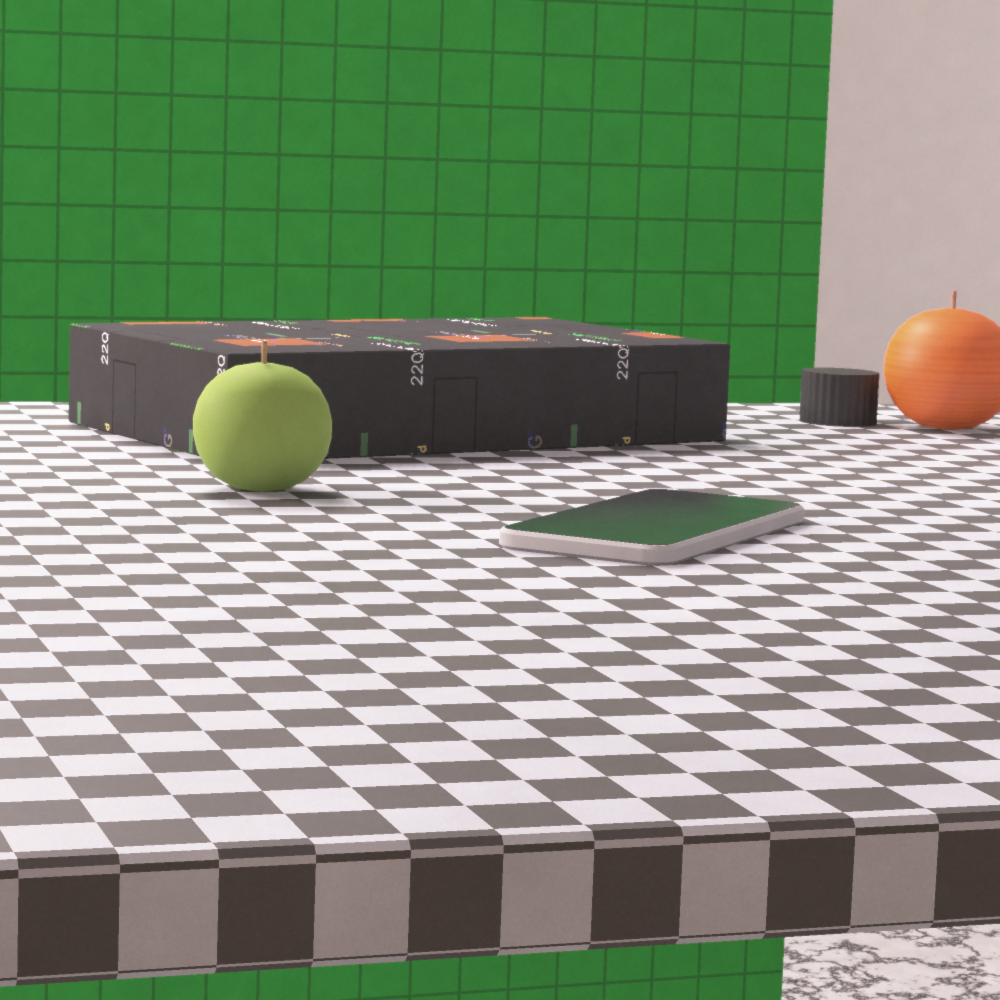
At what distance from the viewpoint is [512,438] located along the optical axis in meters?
1.442

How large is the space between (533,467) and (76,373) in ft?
0.872

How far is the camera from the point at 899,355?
159.8 cm

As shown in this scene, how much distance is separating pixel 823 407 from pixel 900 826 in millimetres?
915

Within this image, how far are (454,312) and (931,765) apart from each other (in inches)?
50.76

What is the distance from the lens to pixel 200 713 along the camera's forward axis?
803 mm

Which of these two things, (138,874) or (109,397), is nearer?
(138,874)

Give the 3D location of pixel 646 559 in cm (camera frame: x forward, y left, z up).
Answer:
(109.2, -5.7, -2.3)

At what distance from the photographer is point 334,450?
4.540 feet

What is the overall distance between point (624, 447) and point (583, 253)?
60.4 cm

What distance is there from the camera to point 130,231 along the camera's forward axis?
6.407ft

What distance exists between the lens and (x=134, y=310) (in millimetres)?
1962

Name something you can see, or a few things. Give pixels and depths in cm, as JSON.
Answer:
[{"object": "box", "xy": [415, 381], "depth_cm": 140.4}]

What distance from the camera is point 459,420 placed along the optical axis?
1422mm

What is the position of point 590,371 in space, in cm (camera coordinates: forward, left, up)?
(146.3, -4.7, 6.7)

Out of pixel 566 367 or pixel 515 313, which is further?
pixel 515 313

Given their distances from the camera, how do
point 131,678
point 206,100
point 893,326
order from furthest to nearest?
point 893,326 → point 206,100 → point 131,678

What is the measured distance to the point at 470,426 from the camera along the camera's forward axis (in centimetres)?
142.6
